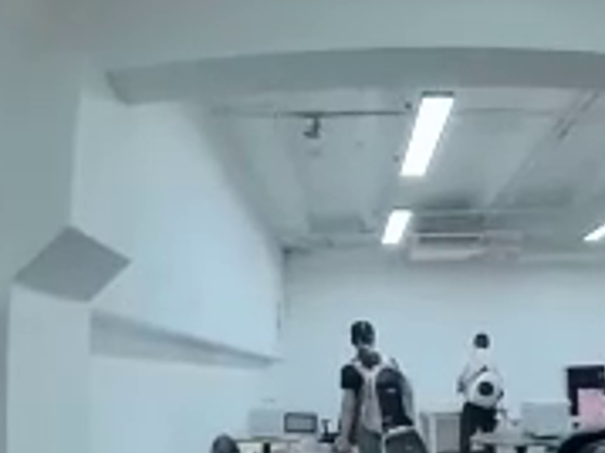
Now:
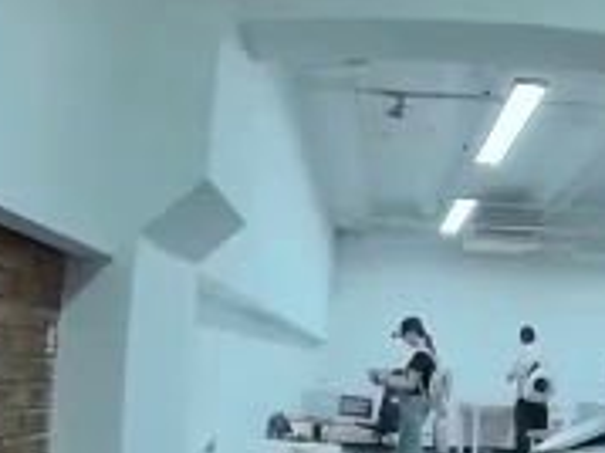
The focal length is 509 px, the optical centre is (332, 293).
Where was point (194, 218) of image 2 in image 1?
[69, 261]
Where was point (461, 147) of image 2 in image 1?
[391, 159]
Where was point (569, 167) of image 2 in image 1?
[502, 170]
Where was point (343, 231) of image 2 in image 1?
[289, 249]
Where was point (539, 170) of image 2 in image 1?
[471, 176]
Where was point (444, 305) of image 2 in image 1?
[395, 315]
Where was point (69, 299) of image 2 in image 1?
out of view
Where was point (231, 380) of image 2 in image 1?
[153, 408]
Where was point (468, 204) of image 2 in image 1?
[403, 215]
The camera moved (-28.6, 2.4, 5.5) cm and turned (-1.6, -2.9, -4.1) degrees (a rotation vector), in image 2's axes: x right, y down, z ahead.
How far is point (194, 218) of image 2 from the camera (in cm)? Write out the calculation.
Same point in image 1: (69, 261)
Lens distortion: too large to triangulate
Depth ≈ 127.9 cm
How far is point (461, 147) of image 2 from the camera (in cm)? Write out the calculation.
Same point in image 1: (391, 159)
Lens distortion: too large to triangulate
Depth ≈ 410.3 cm
